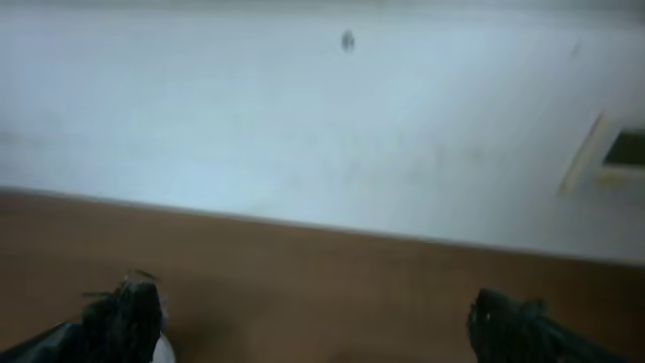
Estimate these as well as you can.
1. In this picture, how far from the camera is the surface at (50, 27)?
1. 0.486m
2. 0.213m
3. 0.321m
1.
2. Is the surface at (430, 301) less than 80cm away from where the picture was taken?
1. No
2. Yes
2.
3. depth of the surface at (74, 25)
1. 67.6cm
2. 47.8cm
2.
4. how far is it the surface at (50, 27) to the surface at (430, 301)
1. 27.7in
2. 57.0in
1.
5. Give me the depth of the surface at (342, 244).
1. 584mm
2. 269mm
1.
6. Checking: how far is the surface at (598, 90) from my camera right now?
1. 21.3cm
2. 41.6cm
2.
